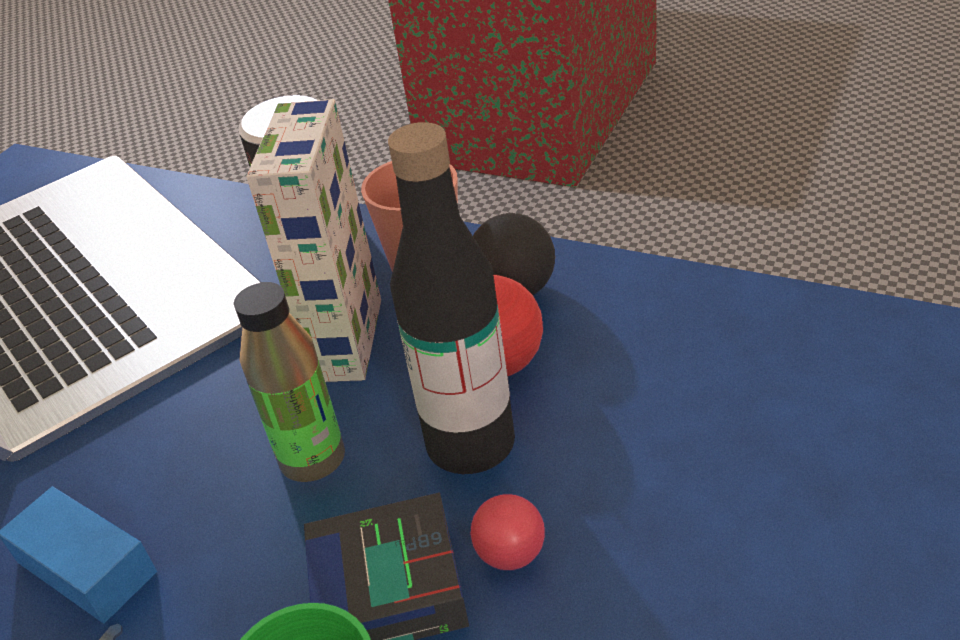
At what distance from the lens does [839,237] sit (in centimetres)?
186.1

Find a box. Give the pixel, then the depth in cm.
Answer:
[317,234], 62.9 cm

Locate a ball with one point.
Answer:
(518, 249)

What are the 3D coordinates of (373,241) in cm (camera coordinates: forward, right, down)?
(84.3, -9.1, -6.7)

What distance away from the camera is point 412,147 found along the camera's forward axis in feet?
1.646

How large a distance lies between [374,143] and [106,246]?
150.1cm

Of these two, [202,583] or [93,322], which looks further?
[93,322]

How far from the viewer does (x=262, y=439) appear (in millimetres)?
681

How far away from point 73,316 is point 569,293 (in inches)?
15.55

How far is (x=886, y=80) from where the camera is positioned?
2273 millimetres

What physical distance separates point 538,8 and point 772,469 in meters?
1.410

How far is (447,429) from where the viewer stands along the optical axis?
0.611 meters

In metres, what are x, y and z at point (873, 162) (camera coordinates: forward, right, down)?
(2.033, 0.808, -0.324)

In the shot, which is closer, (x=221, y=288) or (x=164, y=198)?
(x=221, y=288)

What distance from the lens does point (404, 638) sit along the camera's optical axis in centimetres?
54.7

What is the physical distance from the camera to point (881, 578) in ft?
1.794

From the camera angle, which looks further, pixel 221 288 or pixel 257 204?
pixel 221 288

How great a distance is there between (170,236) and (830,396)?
1.827 ft

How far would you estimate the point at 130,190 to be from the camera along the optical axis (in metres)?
0.929
